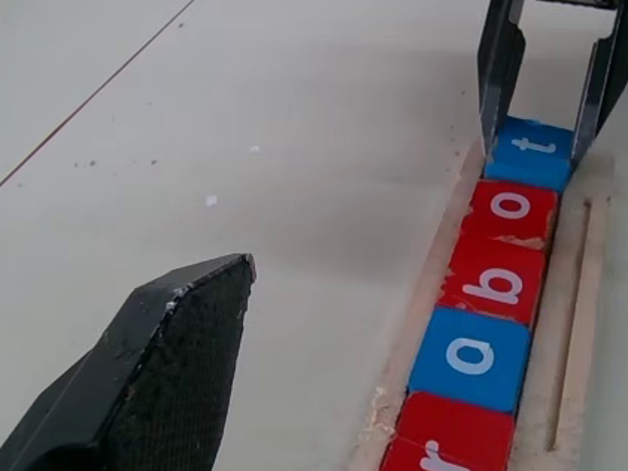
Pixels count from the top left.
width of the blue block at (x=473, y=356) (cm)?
3.2 cm.

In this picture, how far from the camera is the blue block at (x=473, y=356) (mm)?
178 mm.

